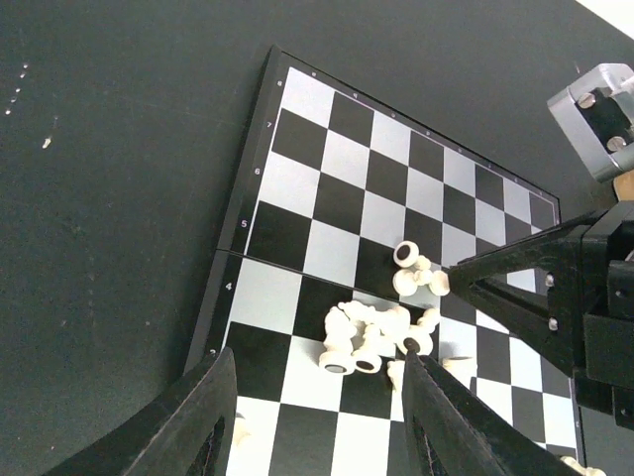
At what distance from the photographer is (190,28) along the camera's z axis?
0.772 feet

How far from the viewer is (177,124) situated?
0.700 feet

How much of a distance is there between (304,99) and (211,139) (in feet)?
0.207

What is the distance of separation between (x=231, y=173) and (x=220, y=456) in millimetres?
164

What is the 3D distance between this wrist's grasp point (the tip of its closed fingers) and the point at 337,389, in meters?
0.108

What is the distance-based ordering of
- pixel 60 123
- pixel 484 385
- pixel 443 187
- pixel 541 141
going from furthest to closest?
pixel 541 141
pixel 443 187
pixel 484 385
pixel 60 123

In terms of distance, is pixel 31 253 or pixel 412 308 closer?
pixel 31 253

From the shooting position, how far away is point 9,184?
0.169 metres

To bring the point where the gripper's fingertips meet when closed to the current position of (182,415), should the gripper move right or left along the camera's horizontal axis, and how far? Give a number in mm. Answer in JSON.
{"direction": "left", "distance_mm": 23}

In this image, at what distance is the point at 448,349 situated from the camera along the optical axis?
23.4cm

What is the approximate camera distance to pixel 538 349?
7.09 inches

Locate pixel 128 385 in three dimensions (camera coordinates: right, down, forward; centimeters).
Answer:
(-8.3, 6.3, 16.8)

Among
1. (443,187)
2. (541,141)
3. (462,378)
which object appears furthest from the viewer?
(541,141)

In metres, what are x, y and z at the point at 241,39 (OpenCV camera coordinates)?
(-0.050, -0.130, 0.250)

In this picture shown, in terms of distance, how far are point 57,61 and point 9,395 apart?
0.514 feet

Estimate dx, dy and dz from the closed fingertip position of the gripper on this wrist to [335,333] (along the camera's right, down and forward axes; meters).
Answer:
(0.008, 0.013, 0.098)

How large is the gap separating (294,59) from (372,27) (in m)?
0.109

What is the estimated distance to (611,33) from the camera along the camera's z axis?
1.903ft

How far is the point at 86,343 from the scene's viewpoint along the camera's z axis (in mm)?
165

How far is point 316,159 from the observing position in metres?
0.231

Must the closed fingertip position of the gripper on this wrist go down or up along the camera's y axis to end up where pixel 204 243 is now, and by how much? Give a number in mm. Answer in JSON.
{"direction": "up", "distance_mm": 32}

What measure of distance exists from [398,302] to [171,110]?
0.552 ft

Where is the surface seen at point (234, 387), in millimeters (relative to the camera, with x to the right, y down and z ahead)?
(-21, 36, 96)

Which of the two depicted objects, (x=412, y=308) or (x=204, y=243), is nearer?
(x=204, y=243)

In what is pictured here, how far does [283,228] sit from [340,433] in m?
0.106

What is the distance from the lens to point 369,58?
0.993 ft

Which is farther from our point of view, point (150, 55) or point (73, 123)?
point (150, 55)
